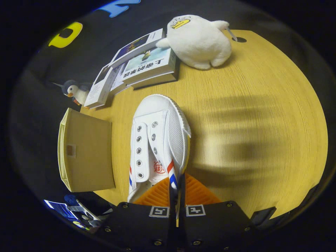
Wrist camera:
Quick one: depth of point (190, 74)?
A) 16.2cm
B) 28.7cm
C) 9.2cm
B) 28.7cm
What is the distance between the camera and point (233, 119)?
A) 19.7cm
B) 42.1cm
A) 19.7cm
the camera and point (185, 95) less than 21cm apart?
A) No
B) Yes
A) No
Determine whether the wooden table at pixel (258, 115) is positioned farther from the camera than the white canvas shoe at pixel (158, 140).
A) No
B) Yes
B) Yes
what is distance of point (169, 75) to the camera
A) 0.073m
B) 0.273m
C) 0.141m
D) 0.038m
B) 0.273m
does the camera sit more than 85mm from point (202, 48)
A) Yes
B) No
A) Yes
